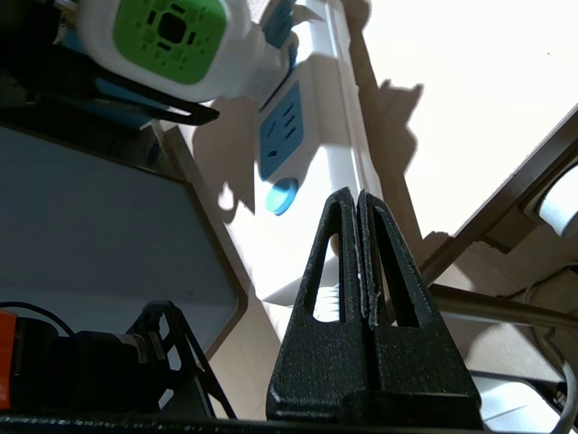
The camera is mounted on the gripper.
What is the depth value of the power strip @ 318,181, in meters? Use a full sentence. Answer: Relative to the camera, the power strip @ 318,181 sits at a depth of 0.134 m.
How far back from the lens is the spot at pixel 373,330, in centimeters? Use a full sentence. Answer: Along the camera's viewing axis, the spot at pixel 373,330 is 7.9 cm out.
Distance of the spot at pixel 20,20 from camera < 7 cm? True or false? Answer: False
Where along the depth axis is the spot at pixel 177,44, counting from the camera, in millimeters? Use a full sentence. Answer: The spot at pixel 177,44 is at a depth of 142 mm.
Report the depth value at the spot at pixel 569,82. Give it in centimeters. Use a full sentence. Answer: The estimated depth of the spot at pixel 569,82 from the camera is 10.9 cm.
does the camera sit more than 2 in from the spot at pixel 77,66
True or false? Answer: True
